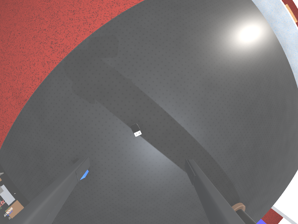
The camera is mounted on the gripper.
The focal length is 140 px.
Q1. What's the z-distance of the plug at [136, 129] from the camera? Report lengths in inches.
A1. 11.2 inches.

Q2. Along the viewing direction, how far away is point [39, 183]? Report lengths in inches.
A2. 10.8 inches.

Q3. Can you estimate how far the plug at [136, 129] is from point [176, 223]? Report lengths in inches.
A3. 13.0 inches.

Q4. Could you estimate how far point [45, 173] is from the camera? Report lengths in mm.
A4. 276 millimeters.

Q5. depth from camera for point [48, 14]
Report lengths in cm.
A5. 82.1 centimeters.

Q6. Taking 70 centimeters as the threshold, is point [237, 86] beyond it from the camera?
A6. No.

